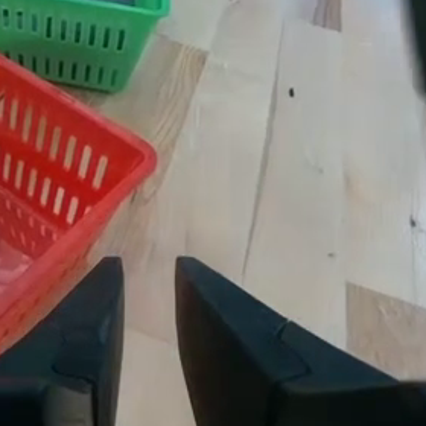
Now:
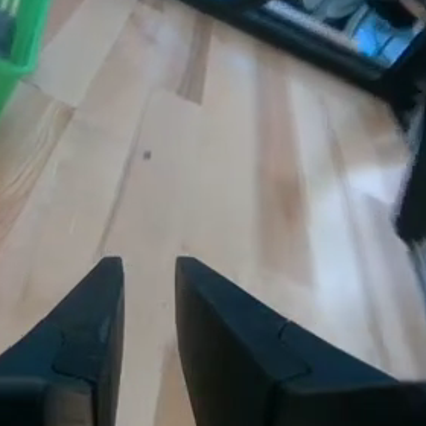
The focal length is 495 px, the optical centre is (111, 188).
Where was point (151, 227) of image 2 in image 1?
[308, 168]
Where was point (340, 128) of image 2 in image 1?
out of view
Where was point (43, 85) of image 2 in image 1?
[169, 33]
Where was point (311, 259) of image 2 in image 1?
out of view
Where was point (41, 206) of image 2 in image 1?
[189, 156]
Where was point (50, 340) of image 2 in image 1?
on the gripper
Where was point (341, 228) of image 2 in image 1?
out of view
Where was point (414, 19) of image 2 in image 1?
out of view
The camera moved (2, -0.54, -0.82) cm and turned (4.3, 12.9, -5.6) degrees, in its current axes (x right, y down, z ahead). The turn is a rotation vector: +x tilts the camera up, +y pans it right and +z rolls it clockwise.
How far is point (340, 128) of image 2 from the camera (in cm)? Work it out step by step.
In image 1: out of view, so can't triangulate
Estimated depth: about 48.0 cm
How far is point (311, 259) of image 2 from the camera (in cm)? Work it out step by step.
In image 1: out of view, so can't triangulate
Estimated depth: about 31.3 cm
